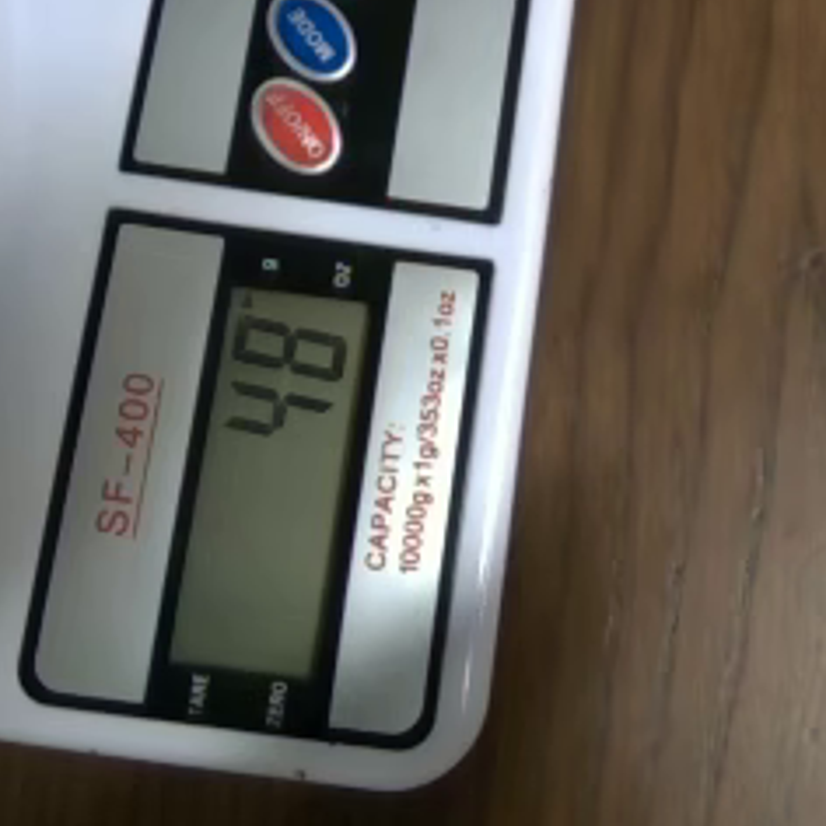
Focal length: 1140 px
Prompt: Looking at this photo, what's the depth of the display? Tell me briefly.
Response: Looks like 160 mm.

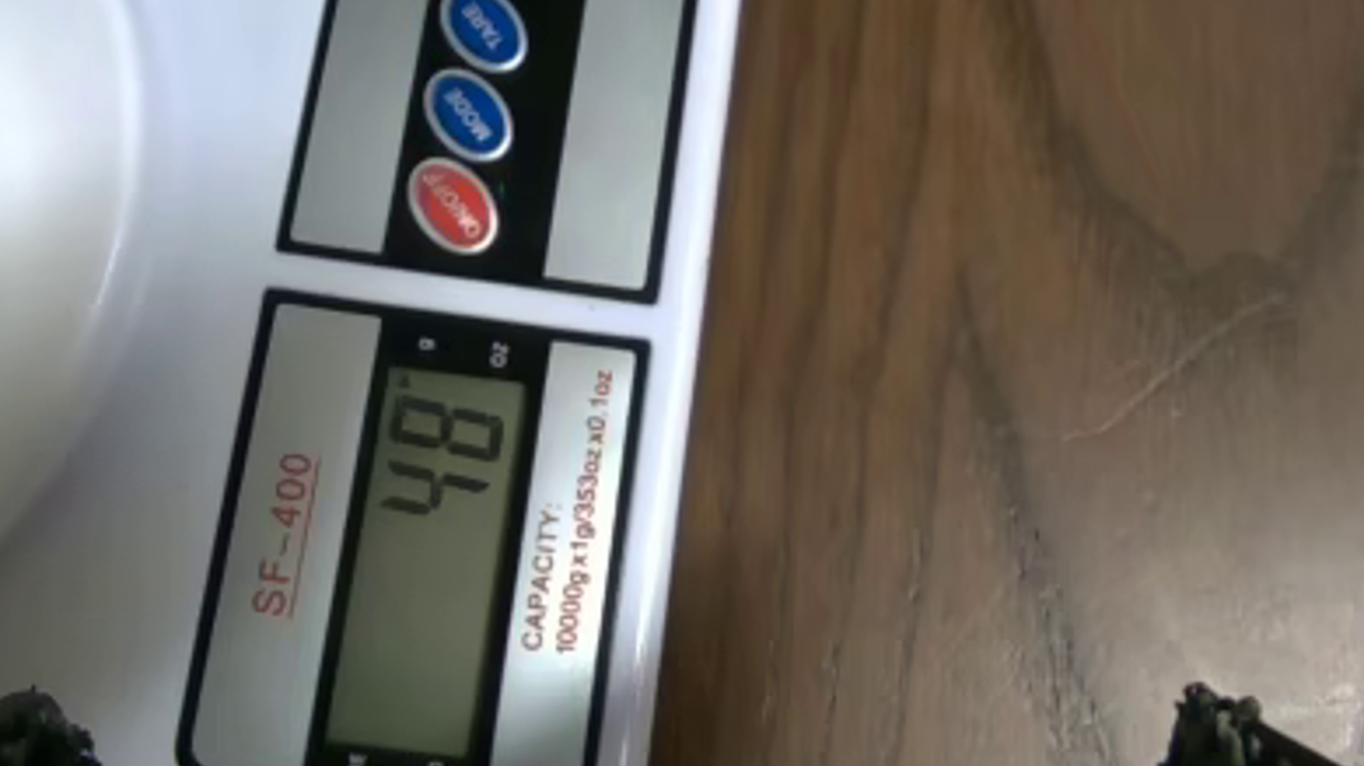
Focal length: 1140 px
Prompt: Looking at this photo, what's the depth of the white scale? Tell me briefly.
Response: Looks like 158 mm.

